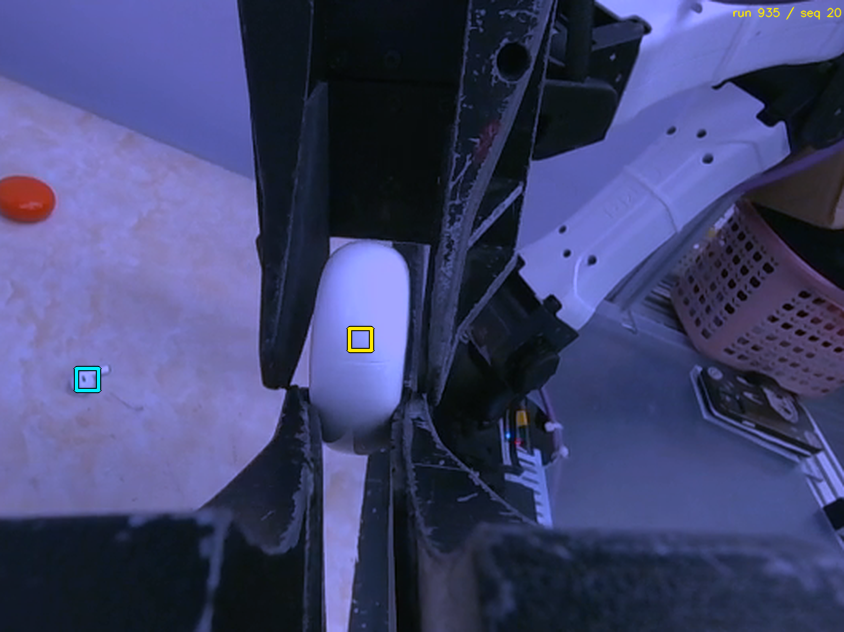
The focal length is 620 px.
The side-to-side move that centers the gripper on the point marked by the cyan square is one hundred ninety-six millimetres left.
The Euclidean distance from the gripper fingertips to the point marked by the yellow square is thirty-one millimetres.
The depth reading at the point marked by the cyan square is four hundred thirty-eight millimetres.
